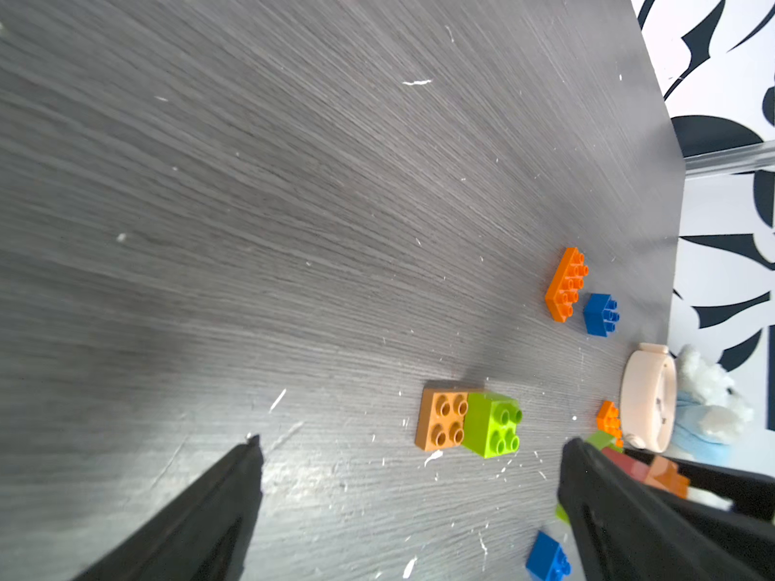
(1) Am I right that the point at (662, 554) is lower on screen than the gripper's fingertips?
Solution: Yes.
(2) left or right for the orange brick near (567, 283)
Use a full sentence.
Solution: To center on the orange brick near (567, 283), the arm must translate right.
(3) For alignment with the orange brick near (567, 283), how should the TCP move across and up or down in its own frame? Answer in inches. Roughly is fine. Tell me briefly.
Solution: Move 6 inches right and 2 inches down.
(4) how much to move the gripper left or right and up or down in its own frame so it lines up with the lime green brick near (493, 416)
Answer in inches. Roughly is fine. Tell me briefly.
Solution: The gripper should go 2 inches right and 3 inches down.
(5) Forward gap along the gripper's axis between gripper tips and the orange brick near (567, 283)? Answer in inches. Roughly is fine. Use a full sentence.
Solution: Moving straight along its axis, the tool tip reaches the level of the orange brick near (567, 283) after 8 inches.
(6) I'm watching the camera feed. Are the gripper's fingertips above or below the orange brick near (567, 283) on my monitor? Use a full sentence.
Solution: In the frame, the gripper's fingertips are below the orange brick near (567, 283).
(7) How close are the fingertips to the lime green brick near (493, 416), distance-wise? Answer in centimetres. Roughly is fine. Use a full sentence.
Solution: The lime green brick near (493, 416) is located 12 centimetres from the end effector's fingertips.
